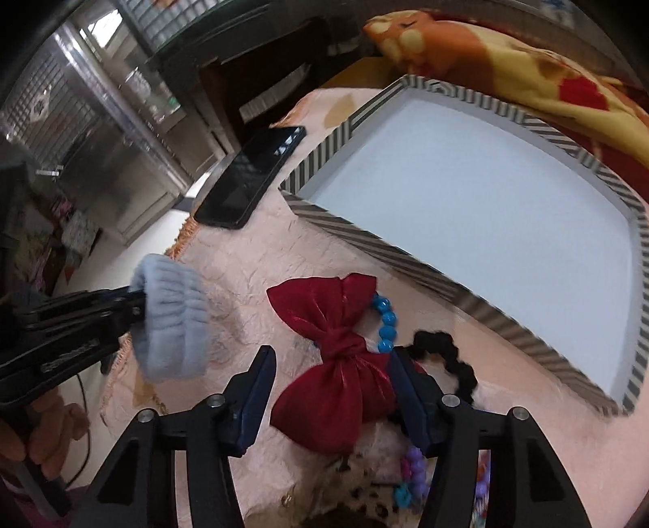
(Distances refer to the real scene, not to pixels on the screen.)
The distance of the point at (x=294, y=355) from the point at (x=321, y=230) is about 98 millimeters.
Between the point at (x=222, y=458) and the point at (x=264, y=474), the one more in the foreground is the point at (x=222, y=458).
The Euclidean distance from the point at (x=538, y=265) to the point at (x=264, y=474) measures 244 millimeters.
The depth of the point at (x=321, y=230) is 195 millimeters.
